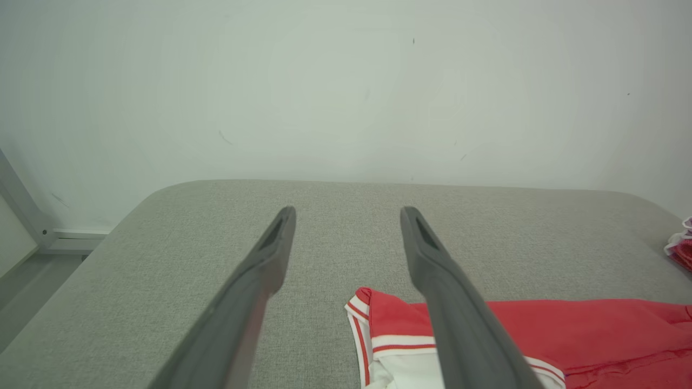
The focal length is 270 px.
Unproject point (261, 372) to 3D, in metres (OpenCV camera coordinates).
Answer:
(-0.068, 0.153, 0.212)

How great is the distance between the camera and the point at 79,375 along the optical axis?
20.3 centimetres

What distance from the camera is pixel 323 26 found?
0.491 m

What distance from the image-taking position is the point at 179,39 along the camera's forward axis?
488mm

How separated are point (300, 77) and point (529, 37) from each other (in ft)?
1.562

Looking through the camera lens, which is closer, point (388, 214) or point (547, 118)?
point (388, 214)

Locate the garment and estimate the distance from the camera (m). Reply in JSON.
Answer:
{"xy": [583, 335], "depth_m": 0.242}

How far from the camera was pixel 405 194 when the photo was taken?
45.6 centimetres

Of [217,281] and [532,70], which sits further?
[532,70]

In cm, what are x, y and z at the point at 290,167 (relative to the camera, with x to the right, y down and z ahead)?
(-13.0, -4.5, 63.8)

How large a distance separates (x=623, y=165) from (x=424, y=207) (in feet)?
2.335

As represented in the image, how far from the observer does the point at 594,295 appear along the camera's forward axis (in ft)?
0.943

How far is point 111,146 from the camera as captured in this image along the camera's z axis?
584 millimetres

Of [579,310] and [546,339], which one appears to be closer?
[546,339]

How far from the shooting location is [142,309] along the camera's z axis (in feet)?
0.832

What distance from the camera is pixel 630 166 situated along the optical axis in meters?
0.698

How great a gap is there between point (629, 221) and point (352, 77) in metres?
0.574

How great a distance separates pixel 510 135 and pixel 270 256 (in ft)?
2.335
